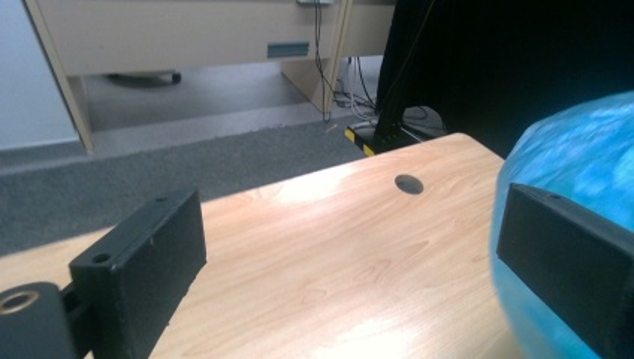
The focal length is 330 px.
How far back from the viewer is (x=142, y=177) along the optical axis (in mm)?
1248

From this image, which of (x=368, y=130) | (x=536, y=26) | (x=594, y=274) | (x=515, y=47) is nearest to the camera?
(x=594, y=274)

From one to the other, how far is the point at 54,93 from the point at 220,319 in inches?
48.54

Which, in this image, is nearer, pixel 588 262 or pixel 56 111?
pixel 588 262

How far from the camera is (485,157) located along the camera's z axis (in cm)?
64.4

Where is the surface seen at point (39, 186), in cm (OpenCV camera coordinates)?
(-98.3, 2.4, 113.6)

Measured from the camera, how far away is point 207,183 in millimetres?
1281

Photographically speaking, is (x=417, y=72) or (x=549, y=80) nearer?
(x=549, y=80)

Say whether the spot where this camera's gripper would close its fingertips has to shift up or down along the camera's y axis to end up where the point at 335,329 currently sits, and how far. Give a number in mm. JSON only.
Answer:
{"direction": "down", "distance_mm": 150}

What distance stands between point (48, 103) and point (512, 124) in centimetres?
177.2

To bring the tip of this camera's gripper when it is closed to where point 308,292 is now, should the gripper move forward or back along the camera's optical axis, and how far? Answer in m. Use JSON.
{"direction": "forward", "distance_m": 0.251}

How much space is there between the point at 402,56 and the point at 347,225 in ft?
3.90

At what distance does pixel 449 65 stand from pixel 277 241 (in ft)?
4.74

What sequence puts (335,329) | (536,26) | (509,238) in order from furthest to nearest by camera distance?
(536,26) > (335,329) > (509,238)

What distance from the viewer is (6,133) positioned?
1135 millimetres

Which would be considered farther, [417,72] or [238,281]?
[417,72]

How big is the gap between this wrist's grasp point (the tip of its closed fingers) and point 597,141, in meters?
0.11

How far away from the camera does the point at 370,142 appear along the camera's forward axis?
1.64 metres

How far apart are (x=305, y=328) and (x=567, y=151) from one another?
0.929 feet

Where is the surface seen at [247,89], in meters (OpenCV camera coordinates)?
(-0.412, -0.527, 1.892)

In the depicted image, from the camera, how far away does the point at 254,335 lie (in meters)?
0.32

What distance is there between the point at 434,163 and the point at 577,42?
35.04 inches

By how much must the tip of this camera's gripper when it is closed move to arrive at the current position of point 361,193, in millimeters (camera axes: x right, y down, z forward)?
(57, 15, 389)

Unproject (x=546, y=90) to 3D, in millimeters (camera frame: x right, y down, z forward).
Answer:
(840, -327, 1185)

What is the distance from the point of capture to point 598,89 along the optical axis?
3.436 ft

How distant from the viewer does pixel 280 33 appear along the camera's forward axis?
1.41m

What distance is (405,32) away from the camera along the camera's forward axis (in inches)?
53.05
